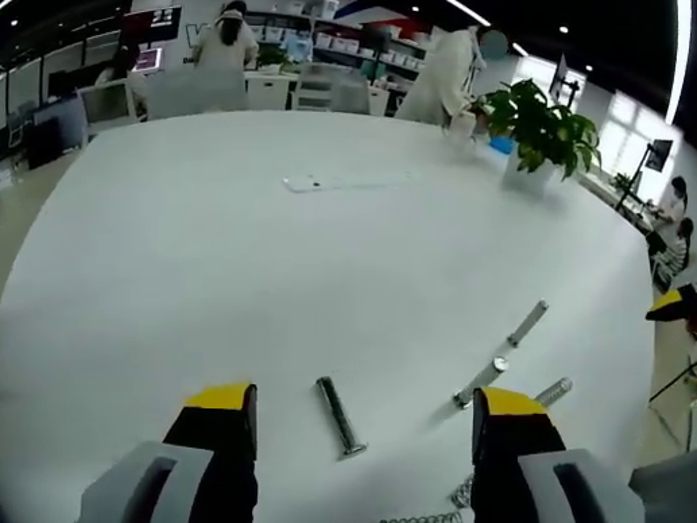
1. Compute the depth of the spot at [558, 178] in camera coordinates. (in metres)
1.166 m.
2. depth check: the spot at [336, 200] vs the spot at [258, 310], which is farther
The spot at [336, 200].
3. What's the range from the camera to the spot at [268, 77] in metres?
2.257 m.
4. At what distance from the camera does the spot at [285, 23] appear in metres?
3.745 m.
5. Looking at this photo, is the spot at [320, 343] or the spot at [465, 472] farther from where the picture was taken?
The spot at [320, 343].
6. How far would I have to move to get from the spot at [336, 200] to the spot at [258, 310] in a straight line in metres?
0.232 m.
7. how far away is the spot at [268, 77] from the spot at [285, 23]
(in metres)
2.965 m.
